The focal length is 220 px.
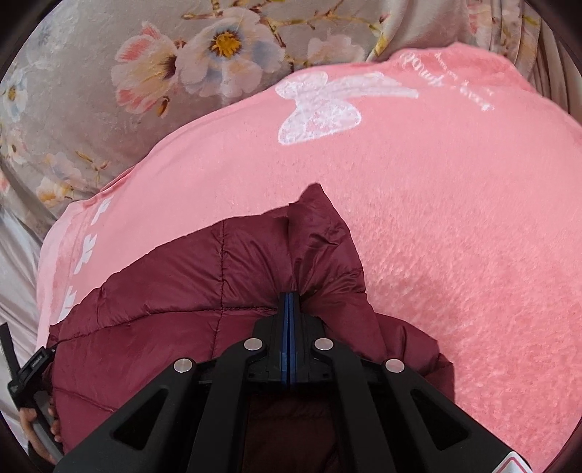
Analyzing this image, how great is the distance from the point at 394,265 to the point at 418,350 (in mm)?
49

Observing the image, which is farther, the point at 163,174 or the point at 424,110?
the point at 163,174

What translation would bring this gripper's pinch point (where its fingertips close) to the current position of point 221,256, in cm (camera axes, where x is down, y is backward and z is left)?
(-2.9, -0.4, 4.5)

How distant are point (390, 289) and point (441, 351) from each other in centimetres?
4.3

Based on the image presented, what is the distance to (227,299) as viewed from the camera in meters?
0.126

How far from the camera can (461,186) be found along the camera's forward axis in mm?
123

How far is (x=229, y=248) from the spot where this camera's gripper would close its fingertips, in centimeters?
5.2

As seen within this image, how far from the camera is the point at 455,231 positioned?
0.355ft

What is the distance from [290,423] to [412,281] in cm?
8.9

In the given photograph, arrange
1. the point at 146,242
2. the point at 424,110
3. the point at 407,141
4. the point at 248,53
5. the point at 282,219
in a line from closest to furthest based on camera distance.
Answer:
the point at 282,219, the point at 407,141, the point at 424,110, the point at 146,242, the point at 248,53

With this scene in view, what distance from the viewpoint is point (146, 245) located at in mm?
241

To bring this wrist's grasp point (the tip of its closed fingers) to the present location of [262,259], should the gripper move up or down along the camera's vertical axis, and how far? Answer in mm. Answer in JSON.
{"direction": "up", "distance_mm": 28}

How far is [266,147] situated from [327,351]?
239 millimetres

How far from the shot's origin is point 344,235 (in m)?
0.118

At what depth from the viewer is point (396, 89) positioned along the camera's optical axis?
24.5 centimetres

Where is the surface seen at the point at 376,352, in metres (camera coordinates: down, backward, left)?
(0.045, -0.081, -0.034)

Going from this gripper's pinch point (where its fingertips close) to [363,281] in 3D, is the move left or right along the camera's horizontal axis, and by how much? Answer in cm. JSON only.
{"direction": "right", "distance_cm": 3.5}

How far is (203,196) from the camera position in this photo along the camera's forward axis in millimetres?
242

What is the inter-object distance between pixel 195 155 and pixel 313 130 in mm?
195

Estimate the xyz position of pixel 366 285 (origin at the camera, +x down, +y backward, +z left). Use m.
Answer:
(0.021, -0.114, -0.039)

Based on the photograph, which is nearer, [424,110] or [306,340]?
[306,340]

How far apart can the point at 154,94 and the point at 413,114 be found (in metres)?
0.480

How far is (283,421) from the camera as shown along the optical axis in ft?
0.235

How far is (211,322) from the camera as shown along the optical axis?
12.2cm

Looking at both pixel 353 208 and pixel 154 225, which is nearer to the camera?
pixel 353 208

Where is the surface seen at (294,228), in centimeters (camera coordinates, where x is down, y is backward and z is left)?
(-0.9, -12.6, -0.1)

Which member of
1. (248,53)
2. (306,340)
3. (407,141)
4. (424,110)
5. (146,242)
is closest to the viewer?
(306,340)
